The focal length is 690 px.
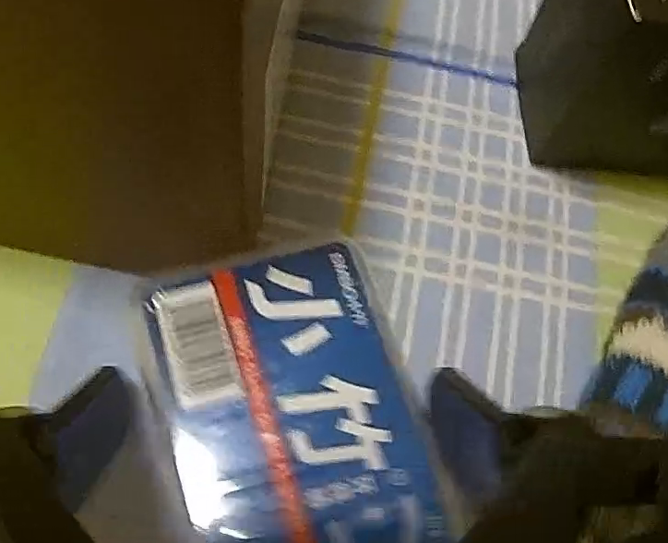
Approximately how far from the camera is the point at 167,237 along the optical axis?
151mm

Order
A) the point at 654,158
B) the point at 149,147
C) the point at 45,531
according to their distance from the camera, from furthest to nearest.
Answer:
the point at 654,158
the point at 149,147
the point at 45,531

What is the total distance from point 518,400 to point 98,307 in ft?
0.372

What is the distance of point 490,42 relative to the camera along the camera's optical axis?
225 millimetres

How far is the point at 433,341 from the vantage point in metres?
0.181

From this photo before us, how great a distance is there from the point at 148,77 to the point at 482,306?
0.120 meters

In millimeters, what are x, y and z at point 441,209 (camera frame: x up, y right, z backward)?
(18, 31, -197)

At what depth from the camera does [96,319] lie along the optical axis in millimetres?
173

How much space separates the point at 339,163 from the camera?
200 mm

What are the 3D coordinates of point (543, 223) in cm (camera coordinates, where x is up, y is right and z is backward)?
(1.3, 6.3, -19.9)

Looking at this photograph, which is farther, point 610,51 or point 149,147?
point 610,51

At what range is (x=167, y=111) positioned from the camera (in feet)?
0.343

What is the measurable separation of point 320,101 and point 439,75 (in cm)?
4.1

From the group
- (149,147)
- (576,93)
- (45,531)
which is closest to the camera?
(45,531)

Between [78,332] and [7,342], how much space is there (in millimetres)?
20

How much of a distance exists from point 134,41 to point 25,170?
0.056 meters

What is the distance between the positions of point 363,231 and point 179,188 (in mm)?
74

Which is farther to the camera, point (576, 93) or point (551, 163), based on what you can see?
point (551, 163)

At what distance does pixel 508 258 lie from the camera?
0.634 ft

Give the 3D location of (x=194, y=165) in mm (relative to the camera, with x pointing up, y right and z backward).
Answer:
(19, -25, -120)

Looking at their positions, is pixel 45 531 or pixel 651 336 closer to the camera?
pixel 45 531

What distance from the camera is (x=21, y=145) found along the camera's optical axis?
0.394 feet

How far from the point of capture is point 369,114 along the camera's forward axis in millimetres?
207
